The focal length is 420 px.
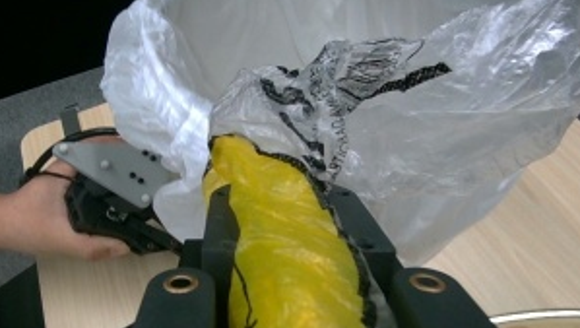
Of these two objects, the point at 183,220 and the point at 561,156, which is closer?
the point at 183,220

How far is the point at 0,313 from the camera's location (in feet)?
1.403

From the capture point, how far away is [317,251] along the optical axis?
0.078m

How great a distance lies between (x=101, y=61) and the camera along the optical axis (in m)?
1.158

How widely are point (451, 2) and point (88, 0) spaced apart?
100.1 cm

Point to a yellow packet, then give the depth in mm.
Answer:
(280, 276), 72 mm

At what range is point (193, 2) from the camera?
0.899ft

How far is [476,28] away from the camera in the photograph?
5.34 inches

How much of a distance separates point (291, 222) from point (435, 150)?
0.065m

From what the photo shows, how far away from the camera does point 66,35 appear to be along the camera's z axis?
106.4 centimetres

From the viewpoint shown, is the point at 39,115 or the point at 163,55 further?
the point at 39,115

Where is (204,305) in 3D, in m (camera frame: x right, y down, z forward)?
(-0.014, 0.023, 0.066)

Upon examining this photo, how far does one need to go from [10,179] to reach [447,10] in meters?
1.297

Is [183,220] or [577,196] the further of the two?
[577,196]

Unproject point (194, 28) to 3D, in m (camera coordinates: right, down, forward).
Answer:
(-0.065, -0.092, 0.286)

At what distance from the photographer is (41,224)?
312 mm

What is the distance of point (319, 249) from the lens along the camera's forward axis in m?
0.079

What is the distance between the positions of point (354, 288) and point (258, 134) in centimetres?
6.5
